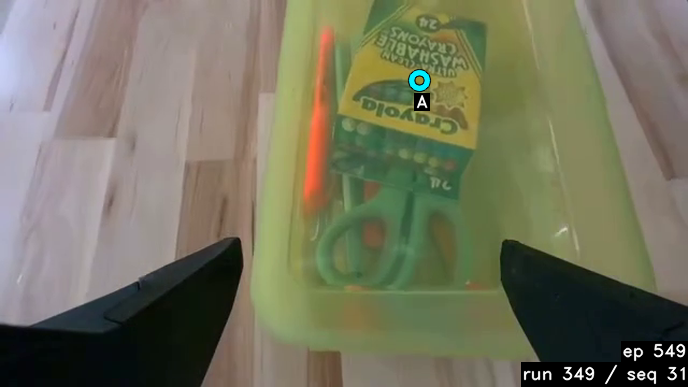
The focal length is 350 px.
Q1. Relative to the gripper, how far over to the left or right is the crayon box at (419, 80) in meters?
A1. 0.028 metres to the right

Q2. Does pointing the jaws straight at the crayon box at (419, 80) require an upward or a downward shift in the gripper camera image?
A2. Up

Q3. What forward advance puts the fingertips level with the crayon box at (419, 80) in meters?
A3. 0.098 metres

